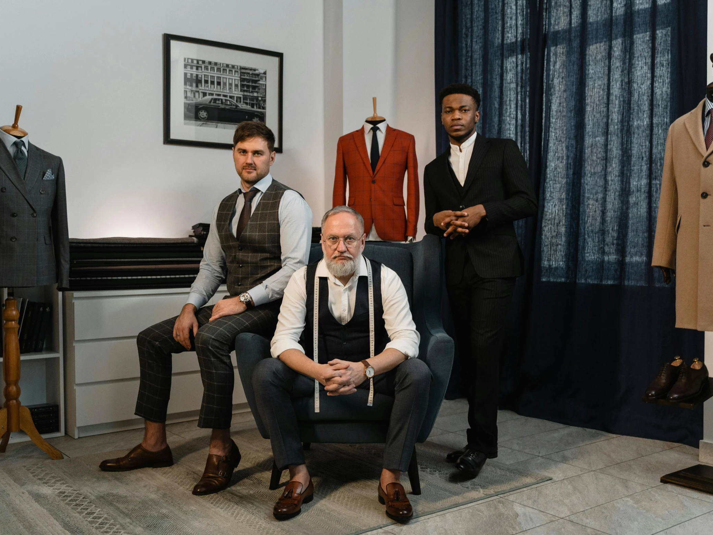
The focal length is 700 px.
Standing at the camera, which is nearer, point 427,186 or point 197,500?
point 197,500

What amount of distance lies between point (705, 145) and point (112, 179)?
2.98m

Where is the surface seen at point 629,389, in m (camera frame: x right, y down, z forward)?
(1.35, 0.61, 3.46)

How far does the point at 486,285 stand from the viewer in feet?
9.13

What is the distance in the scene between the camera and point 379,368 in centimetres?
237

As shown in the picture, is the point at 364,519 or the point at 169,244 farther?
the point at 169,244

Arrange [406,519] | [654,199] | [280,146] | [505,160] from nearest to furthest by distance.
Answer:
[406,519], [505,160], [654,199], [280,146]

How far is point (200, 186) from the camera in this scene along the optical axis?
423cm

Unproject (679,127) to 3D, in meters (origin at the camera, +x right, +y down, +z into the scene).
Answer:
(1.27, -0.55, 2.73)

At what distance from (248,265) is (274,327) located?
0.28 metres

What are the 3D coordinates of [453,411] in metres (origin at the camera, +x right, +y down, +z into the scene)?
(0.56, 0.82, 3.99)

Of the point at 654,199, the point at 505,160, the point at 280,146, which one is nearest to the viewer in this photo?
the point at 505,160

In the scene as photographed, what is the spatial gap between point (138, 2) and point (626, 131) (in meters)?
2.77

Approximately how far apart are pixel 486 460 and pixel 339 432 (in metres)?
0.82

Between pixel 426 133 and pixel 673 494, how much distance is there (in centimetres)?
272

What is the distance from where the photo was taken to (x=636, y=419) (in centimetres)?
342

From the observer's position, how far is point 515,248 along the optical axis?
280cm

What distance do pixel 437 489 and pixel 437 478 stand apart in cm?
14

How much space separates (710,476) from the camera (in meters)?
2.67

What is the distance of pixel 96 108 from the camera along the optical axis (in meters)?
3.85

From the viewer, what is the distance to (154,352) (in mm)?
2783

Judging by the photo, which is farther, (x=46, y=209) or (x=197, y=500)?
(x=46, y=209)

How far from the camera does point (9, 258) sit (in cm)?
286
